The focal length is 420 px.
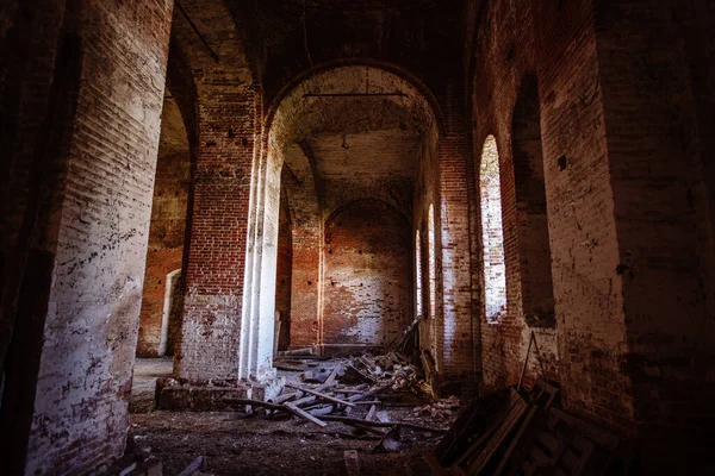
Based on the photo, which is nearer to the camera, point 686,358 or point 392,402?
point 686,358

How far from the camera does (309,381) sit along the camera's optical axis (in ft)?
32.0

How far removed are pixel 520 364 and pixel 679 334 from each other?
2.63 m

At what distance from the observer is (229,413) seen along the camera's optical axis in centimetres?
660

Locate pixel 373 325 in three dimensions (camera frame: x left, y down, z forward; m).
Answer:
(-0.61, 3.33, 16.02)

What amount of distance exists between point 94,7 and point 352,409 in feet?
20.7

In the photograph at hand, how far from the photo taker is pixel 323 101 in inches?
359

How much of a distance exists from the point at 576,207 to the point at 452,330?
4269 mm

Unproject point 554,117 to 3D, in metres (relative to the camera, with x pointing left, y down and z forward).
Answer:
(-1.87, -1.15, 4.00)

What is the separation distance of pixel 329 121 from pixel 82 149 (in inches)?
295

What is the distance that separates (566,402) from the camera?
145 inches

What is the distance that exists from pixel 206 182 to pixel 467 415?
18.7ft

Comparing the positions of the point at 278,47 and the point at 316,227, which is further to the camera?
the point at 316,227

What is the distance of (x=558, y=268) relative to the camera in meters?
3.92

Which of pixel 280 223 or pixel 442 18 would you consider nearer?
pixel 442 18

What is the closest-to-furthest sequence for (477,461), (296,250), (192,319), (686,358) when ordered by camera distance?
(686,358)
(477,461)
(192,319)
(296,250)

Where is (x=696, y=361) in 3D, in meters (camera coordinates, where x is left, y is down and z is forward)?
(-2.26, 0.82, 2.80)

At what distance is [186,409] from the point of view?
6684mm

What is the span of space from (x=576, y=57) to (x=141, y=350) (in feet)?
47.5

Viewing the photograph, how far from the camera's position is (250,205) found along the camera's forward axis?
750 centimetres

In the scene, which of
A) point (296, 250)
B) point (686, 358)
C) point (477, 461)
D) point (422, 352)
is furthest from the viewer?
point (296, 250)

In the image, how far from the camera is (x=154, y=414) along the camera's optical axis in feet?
21.0

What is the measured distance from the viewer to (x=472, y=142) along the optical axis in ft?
25.9
